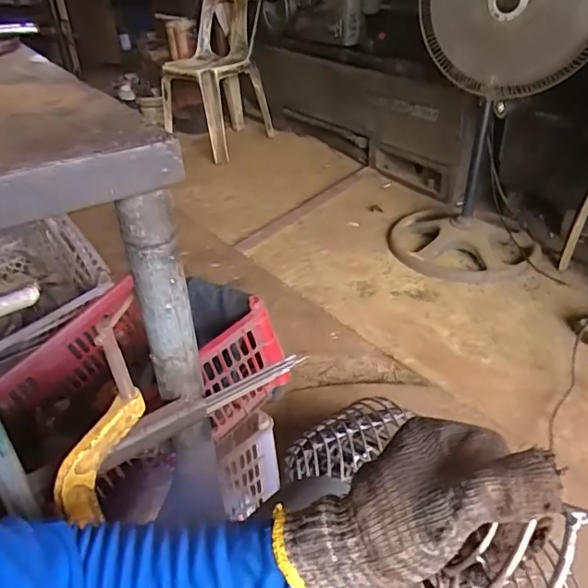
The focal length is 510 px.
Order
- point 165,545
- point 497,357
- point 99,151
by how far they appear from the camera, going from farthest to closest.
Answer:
point 497,357 → point 99,151 → point 165,545

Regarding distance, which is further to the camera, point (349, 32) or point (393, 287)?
point (349, 32)

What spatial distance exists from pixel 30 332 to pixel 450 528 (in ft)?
2.30

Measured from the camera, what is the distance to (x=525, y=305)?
4.526 ft

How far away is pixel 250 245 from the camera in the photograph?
5.704ft

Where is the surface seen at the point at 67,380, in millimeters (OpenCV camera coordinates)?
(-360, 137, 816)

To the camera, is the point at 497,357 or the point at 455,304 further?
the point at 455,304

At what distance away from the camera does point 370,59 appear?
75.79 inches

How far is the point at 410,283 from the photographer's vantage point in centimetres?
152.5

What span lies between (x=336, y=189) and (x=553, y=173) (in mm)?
773

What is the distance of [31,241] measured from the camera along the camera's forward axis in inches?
37.97

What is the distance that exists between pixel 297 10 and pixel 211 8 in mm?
484

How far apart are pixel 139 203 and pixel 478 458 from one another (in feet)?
1.01

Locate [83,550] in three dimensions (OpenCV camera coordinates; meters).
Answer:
(-0.138, 0.169, 0.338)

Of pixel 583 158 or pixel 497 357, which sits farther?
pixel 583 158

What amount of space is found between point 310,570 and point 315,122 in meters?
2.26

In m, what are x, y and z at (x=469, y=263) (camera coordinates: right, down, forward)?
(0.539, -0.092, 1.580)

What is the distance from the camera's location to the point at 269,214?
1882 mm

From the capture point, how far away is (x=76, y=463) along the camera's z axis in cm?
44.0

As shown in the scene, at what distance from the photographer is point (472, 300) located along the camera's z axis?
143.7 centimetres

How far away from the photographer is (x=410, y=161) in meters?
2.01

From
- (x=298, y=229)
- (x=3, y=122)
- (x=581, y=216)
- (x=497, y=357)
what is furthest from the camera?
(x=298, y=229)

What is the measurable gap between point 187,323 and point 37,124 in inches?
8.44
